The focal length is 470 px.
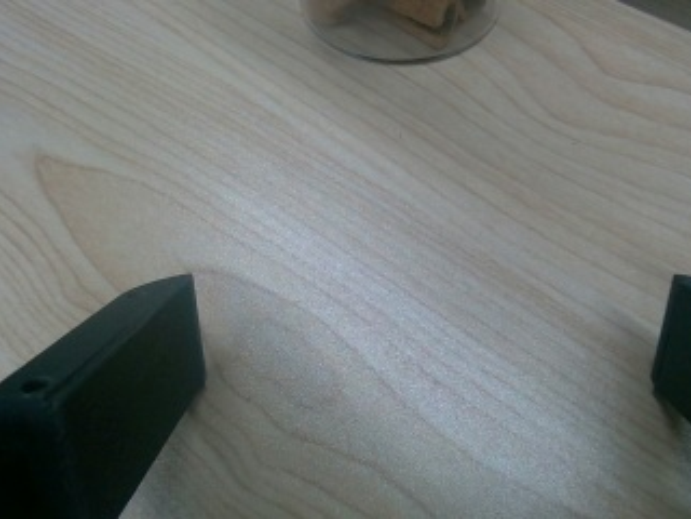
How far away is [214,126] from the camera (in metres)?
0.13

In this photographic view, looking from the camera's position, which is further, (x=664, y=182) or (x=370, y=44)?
(x=370, y=44)

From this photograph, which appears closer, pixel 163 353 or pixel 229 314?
pixel 163 353

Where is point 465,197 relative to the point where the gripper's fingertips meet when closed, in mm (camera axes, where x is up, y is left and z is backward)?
(24, -11, -3)

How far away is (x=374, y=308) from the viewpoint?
0.10 m

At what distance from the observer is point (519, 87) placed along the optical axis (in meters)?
0.13

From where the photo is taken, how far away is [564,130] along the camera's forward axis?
12.1cm

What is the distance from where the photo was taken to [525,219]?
0.360 ft

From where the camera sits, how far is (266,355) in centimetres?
10.0

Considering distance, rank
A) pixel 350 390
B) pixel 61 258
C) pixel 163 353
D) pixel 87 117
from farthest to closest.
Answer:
pixel 87 117 > pixel 61 258 > pixel 350 390 > pixel 163 353

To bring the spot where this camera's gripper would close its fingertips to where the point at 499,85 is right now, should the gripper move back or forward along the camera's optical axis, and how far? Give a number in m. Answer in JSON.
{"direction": "forward", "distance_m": 0.019}

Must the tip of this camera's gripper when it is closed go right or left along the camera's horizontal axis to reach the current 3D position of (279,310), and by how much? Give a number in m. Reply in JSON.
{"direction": "left", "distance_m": 0.033}

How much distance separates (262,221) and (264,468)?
5.5 cm

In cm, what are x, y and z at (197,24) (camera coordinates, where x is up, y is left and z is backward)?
(7.4, 4.6, -15.1)

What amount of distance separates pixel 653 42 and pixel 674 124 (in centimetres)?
3.3

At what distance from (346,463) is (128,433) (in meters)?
0.04

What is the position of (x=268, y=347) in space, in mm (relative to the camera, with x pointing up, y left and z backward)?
(-19, 16, -101)

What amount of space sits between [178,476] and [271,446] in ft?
0.06

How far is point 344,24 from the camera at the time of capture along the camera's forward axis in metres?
0.14

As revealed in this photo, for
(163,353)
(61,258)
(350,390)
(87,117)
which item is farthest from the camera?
(87,117)

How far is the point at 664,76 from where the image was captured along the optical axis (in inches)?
5.00

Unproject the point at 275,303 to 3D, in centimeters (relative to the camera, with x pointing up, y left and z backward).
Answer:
(-1.0, 1.5, -10.5)

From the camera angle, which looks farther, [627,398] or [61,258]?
[61,258]

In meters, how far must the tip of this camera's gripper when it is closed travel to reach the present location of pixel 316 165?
0.04

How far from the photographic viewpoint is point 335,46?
0.458ft

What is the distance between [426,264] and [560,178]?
42mm

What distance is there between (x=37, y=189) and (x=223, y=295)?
60 mm
